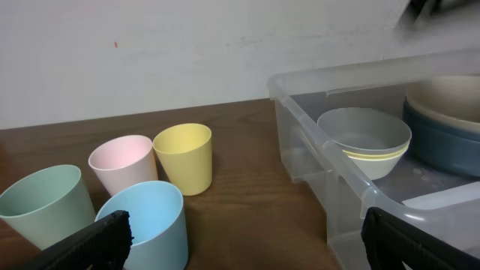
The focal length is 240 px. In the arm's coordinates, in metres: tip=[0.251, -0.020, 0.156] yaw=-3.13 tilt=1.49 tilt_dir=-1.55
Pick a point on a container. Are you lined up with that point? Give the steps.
Container: at (329, 169)
Going straight down, the gripper lands: below the image
Offset right in the image ≈ 0.069 m
Offset up in the image ≈ 0.093 m
Image right, in the arm's axes = (cos(yaw), sin(yaw)) = (cos(-3.13), sin(-3.13)) = (-1.000, -0.012)
Image up, in the arm's axes = (-sin(yaw), cos(yaw)) = (0.012, -1.000)
Move = offset right × image right + offset up × image up = 0.069 × (-1.000, -0.012) + 0.093 × (0.012, -1.000) = (-0.068, -0.094) m
New position = tip + move = (0.251, -0.020) + (-0.068, -0.094) = (0.183, -0.114) m
Distance to move = √((-0.068)² + (-0.094)²) = 0.116 m
Lined up (within 0.02 m)? 0.116 ≥ 0.02, so no
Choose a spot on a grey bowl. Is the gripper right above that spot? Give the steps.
Grey bowl: at (363, 139)
Going straight down, the gripper lands: below the image
Offset right in the image ≈ 0.184 m
Offset up in the image ≈ 0.264 m
Image right, in the arm's axes = (cos(yaw), sin(yaw)) = (cos(-3.13), sin(-3.13)) = (-1.000, -0.012)
Image up, in the arm's axes = (-sin(yaw), cos(yaw)) = (0.012, -1.000)
Move = offset right × image right + offset up × image up = 0.184 × (-1.000, -0.012) + 0.264 × (0.012, -1.000) = (-0.181, -0.266) m
New position = tip + move = (0.251, -0.020) + (-0.181, -0.266) = (0.070, -0.286) m
Distance to move = √((-0.181)² + (-0.266)²) = 0.322 m
Lined up (within 0.02 m)? 0.322 ≥ 0.02, so no
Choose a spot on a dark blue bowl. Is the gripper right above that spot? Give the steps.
Dark blue bowl: at (442, 146)
Going straight down, the gripper lands: below the image
Offset right in the image ≈ 0.252 m
Offset up in the image ≈ 0.196 m
Image right, in the arm's axes = (cos(yaw), sin(yaw)) = (cos(-3.13), sin(-3.13)) = (-1.000, -0.012)
Image up, in the arm's axes = (-sin(yaw), cos(yaw)) = (0.012, -1.000)
Move = offset right × image right + offset up × image up = 0.252 × (-1.000, -0.012) + 0.196 × (0.012, -1.000) = (-0.250, -0.199) m
New position = tip + move = (0.251, -0.020) + (-0.250, -0.199) = (0.001, -0.219) m
Distance to move = √((-0.250)² + (-0.199)²) = 0.320 m
Lined up (within 0.02 m)? 0.320 ≥ 0.02, so no
